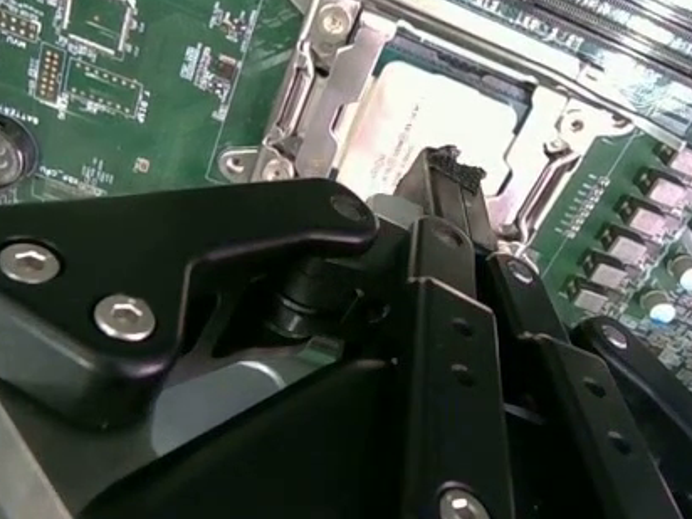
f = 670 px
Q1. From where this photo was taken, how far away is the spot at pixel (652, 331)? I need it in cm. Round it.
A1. It's 22 centimetres away.

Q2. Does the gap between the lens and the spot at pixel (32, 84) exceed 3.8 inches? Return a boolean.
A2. True

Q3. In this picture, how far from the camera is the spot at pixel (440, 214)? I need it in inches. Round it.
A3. The depth is 5 inches.

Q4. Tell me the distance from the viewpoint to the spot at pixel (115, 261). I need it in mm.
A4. Roughly 81 millimetres.

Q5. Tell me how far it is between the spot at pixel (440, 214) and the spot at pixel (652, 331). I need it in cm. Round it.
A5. The distance is about 12 centimetres.

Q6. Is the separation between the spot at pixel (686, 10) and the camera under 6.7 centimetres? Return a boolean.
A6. False

